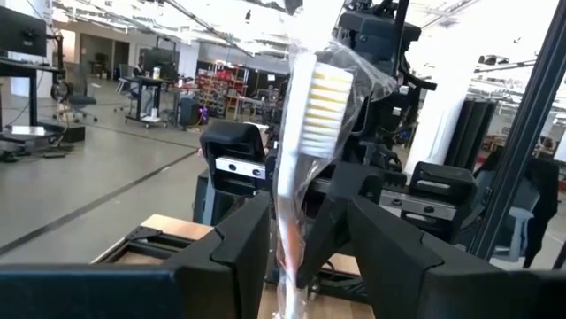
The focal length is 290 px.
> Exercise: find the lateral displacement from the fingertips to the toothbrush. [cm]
0.3cm right
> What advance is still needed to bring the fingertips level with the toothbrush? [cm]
1.1cm
